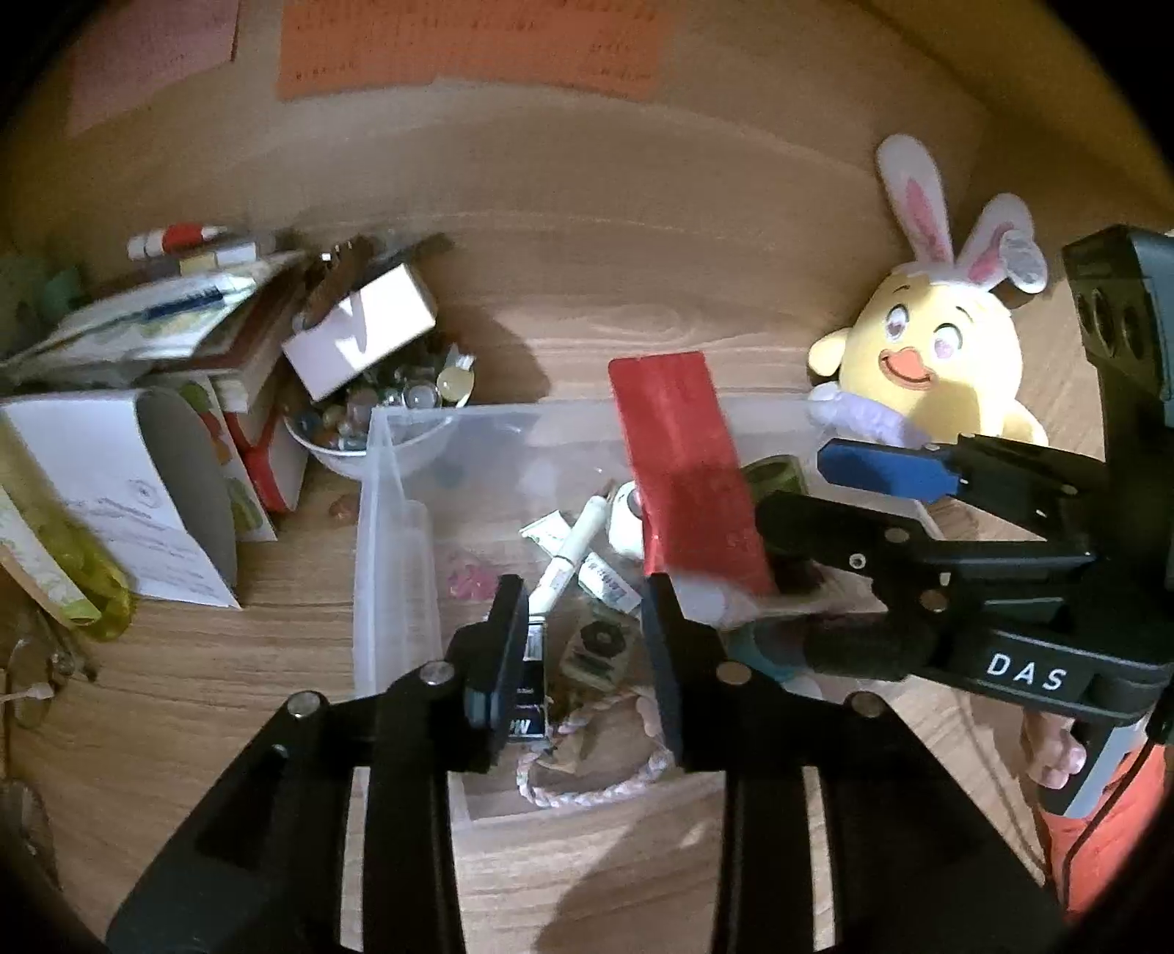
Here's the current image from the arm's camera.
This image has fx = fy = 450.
The red packet at (695, 494) is how far from the camera? 19.6 cm
What's the biggest dimension of the red packet at (695, 494)? 10.3 cm
